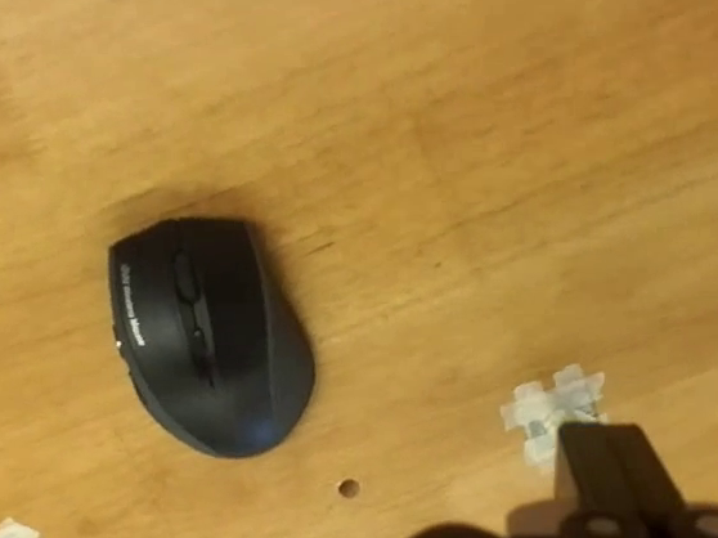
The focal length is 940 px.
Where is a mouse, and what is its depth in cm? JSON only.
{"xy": [206, 322], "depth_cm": 34.6}
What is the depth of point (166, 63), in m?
0.34
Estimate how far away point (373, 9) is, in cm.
34.0
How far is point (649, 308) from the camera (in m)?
0.41
